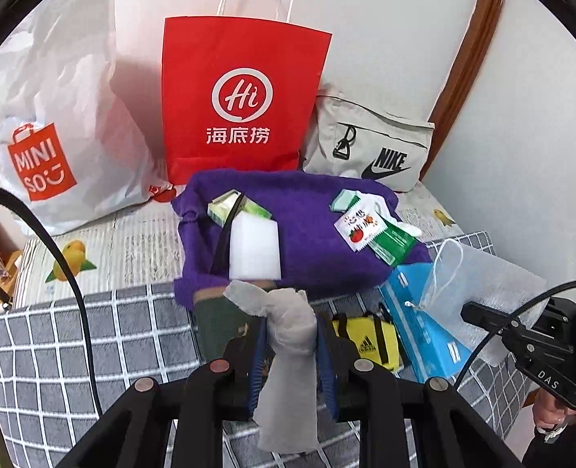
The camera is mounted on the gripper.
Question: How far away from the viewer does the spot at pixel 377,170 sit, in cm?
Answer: About 46.2 centimetres.

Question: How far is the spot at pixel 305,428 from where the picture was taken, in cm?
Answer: About 9.5 centimetres.

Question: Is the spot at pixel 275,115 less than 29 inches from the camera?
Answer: Yes.

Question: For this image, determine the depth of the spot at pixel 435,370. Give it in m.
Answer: About 0.216 metres.

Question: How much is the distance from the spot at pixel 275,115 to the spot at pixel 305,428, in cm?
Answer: About 37.4 centimetres.

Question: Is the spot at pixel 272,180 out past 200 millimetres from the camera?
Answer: Yes.

